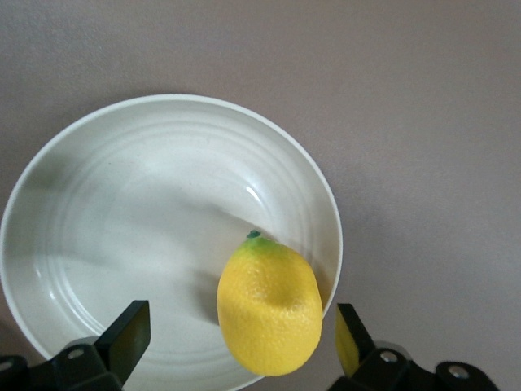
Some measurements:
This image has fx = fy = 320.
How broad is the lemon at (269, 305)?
In reality, the lemon at (269, 305) is 2.5 inches wide.
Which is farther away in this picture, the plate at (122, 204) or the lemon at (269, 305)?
Measured from the camera, the farther of the plate at (122, 204) and the lemon at (269, 305) is the plate.
